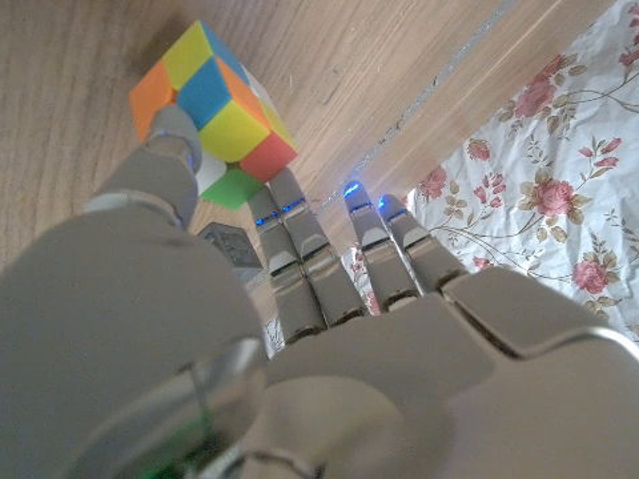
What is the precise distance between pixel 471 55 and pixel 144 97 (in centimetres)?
32.8

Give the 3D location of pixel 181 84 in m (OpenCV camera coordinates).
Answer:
(-0.057, -0.060, 0.133)

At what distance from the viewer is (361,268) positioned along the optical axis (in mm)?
708

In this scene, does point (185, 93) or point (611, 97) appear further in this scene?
point (611, 97)

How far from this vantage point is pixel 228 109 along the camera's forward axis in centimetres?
12.2

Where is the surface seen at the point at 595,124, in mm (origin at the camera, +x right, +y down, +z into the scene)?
(401, -153, 400)

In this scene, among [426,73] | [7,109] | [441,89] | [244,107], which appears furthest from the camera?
[441,89]

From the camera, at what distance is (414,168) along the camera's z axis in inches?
20.15

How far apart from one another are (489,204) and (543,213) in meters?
0.084

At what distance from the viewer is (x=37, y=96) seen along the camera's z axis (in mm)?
156

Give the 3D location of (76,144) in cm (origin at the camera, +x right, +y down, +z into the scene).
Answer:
(-13.6, -4.9, 18.4)

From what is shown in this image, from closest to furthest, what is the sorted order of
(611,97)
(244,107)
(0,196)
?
(244,107), (0,196), (611,97)

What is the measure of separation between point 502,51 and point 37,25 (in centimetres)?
41.5

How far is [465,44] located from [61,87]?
325mm

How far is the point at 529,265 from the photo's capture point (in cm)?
47.3

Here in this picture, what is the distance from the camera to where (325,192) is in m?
0.400

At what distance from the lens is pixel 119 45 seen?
15.4 cm

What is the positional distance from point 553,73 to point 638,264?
0.950 ft

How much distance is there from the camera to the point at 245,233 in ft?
1.166

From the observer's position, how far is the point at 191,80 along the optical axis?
13.1 cm

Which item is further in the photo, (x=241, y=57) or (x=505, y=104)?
(x=505, y=104)

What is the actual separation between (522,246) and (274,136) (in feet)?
1.640

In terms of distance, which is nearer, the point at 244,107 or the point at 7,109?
the point at 244,107
